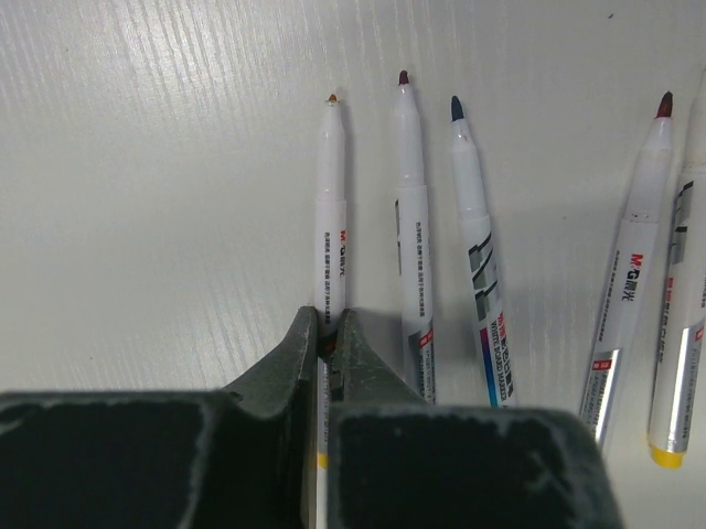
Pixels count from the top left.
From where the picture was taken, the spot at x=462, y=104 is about 12.7 cm away.
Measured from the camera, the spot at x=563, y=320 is 14.3 cm away.
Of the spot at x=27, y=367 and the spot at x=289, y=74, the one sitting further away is the spot at x=27, y=367.
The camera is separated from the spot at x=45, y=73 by 13.6 cm.
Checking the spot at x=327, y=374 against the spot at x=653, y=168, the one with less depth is the spot at x=327, y=374.
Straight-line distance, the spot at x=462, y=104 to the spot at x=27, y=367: 18.7 cm.
